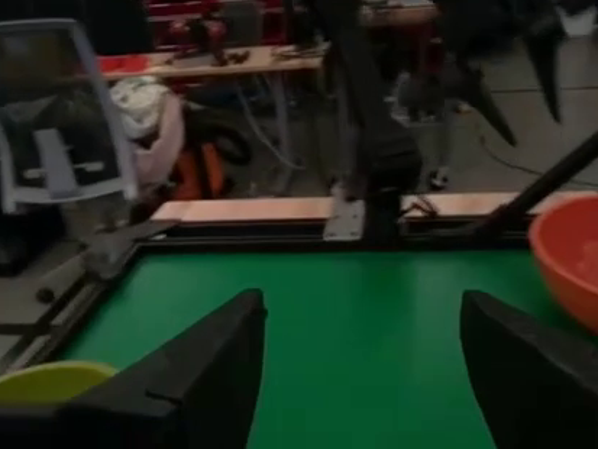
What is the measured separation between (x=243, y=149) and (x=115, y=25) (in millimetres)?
1919

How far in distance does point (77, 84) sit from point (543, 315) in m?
1.77

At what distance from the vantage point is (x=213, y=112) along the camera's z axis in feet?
9.93

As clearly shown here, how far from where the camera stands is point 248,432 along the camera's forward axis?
0.09 metres

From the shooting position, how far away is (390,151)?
589 mm

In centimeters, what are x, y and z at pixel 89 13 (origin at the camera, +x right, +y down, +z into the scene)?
(-170.6, -171.9, 395.9)

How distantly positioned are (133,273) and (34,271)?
201.8 centimetres

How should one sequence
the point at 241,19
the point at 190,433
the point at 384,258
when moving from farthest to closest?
the point at 241,19, the point at 384,258, the point at 190,433

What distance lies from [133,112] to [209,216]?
1244 millimetres

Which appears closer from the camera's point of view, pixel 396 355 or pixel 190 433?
pixel 190 433

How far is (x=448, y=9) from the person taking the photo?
1.234 ft

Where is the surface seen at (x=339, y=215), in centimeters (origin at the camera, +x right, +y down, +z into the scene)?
(6.4, -1.4, 72.6)

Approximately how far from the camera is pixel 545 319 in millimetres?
499

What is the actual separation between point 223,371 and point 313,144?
3285 millimetres

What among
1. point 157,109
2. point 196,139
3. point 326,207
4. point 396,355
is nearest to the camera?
point 396,355

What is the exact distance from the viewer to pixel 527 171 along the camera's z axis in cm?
278.5

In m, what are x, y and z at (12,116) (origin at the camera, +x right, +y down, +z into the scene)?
(-1.065, -0.401, 1.820)

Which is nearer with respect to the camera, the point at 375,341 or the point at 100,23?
the point at 375,341

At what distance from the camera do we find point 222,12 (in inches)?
117.89

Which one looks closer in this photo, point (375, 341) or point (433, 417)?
point (433, 417)

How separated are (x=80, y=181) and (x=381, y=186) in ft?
5.12

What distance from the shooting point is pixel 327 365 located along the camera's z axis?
1.579 feet

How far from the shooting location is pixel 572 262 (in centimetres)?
50.4
